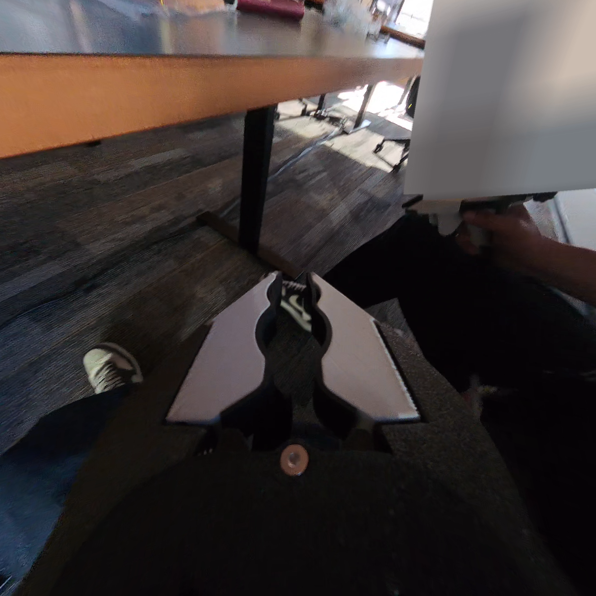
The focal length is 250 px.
Calculate the distance from the tabletop located at (193, 93) to the pale laced sneaker located at (109, 367).
71.7 cm
Calculate the distance from pixel (10, 5) to the grey-brown patterned carpet located at (113, 225).
113.1 cm
Calculate the distance from the black metal table leg located at (256, 174) to the black-and-white sneaker located at (295, 306).
47.5 cm
Calculate the distance from pixel (50, 128) to pixel (192, 95).
7.8 cm
Calculate the distance from pixel (121, 394) to pixel (68, 274).
87.8 cm
Calculate the distance from pixel (365, 25) to pixel (72, 17).
61.1 cm
